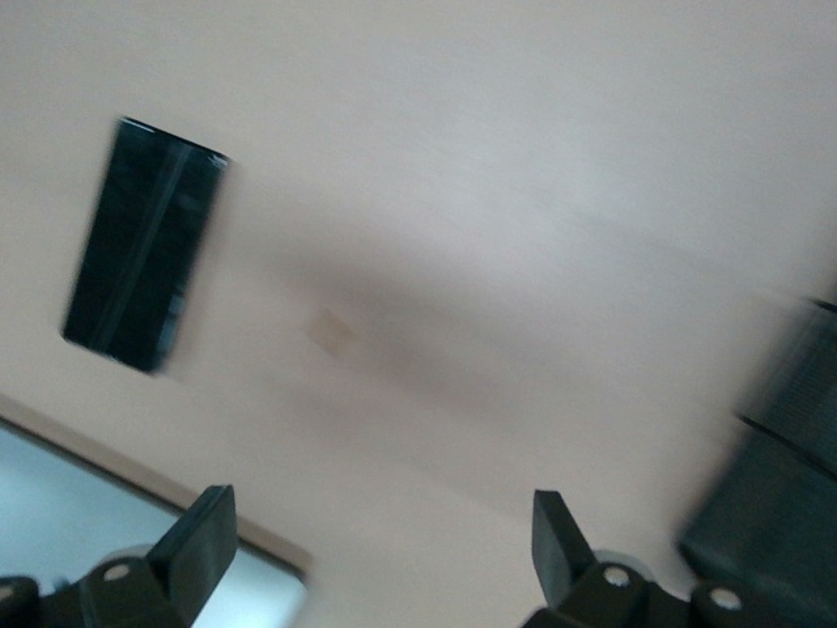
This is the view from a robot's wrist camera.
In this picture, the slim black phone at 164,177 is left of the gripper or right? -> Left.
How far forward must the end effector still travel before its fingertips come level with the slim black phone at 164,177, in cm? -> Roughly 18.4 cm.
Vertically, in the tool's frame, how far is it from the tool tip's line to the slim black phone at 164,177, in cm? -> Up 13.1 cm.
